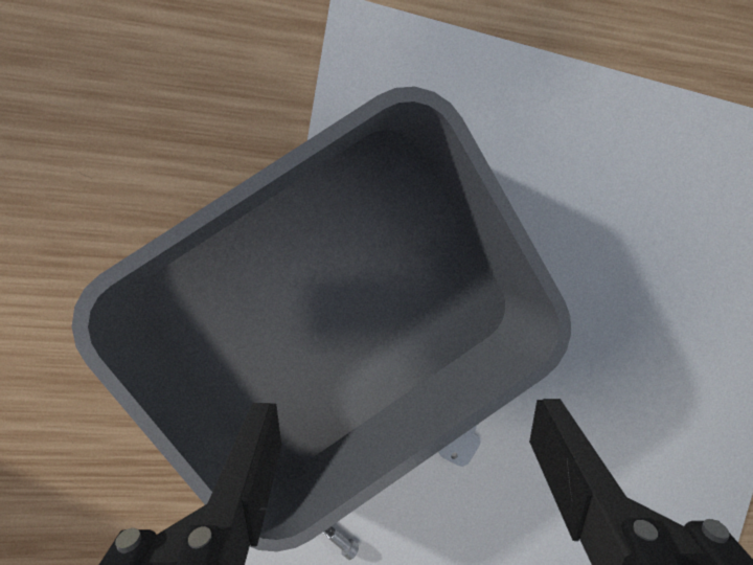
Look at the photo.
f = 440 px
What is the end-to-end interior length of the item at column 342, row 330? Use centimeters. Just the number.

16

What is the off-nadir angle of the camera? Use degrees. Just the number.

11

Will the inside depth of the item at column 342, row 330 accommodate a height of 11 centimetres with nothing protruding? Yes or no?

No

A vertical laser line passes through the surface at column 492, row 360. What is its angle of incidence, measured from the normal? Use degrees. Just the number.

90

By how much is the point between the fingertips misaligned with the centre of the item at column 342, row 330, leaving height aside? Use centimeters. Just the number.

3

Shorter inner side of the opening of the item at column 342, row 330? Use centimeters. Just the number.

12

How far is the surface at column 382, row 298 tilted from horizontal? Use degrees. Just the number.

0

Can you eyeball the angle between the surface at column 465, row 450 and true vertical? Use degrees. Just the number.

90

